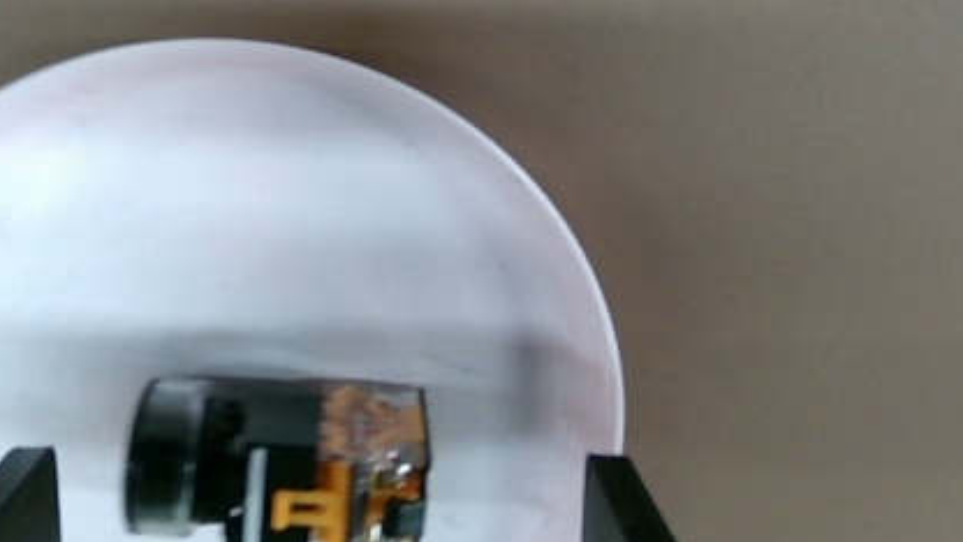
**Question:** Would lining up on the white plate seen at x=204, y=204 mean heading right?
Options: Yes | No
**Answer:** No

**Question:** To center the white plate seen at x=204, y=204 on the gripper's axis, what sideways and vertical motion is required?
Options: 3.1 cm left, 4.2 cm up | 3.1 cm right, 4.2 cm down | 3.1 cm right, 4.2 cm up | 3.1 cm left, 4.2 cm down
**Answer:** 3.1 cm left, 4.2 cm up

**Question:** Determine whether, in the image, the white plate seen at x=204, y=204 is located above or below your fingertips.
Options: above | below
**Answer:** above

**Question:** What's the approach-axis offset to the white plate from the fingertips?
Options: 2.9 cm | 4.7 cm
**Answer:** 4.7 cm

